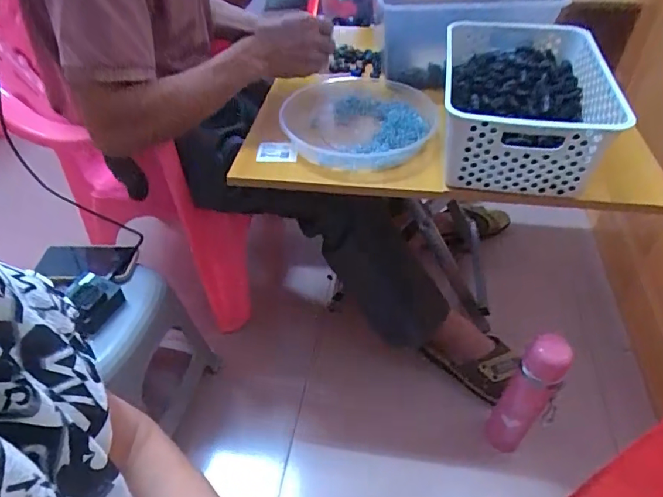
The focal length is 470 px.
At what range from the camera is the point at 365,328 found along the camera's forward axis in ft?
3.457

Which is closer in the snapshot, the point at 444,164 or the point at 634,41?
the point at 444,164

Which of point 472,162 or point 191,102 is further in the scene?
point 191,102

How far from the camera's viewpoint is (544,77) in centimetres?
63.8

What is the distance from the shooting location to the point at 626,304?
1.158 metres

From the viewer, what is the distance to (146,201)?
949 mm

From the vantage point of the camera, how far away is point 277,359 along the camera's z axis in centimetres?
108.0

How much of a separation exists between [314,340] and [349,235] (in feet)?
0.907

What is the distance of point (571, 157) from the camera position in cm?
54.2

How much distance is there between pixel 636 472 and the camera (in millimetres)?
697

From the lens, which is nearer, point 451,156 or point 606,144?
point 606,144

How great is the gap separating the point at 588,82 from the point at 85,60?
0.663 metres

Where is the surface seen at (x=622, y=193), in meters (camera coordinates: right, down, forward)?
(0.359, -0.068, 0.585)

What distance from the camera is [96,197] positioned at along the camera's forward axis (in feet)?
3.349

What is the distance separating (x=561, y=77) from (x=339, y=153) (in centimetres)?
31.2

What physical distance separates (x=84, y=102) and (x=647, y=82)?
117.1 centimetres

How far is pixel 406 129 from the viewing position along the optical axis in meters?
0.682

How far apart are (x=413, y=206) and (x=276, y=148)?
0.314 meters

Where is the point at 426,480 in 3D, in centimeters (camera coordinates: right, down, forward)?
(17.1, 41.9, 83.8)

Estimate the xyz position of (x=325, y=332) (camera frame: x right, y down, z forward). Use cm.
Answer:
(-1.4, 19.5, 107.9)

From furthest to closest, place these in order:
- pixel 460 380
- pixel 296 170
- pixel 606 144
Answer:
pixel 460 380 > pixel 296 170 > pixel 606 144

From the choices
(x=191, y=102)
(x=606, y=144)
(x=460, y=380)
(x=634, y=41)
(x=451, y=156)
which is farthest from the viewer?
(x=634, y=41)

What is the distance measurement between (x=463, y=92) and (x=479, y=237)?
604 millimetres
